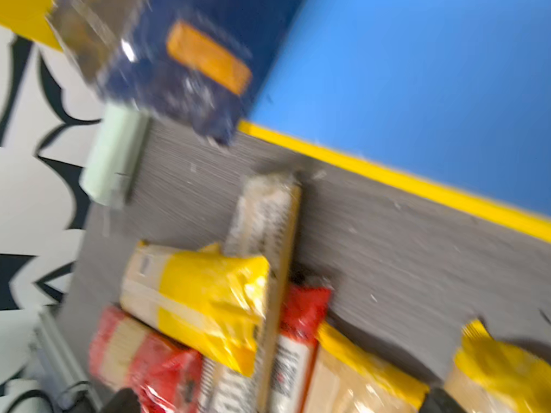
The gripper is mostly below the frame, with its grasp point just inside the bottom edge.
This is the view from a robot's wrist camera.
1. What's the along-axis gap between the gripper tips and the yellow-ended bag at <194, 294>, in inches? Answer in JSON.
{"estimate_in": 6.5}
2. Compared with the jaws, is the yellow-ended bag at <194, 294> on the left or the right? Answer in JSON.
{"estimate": "left"}
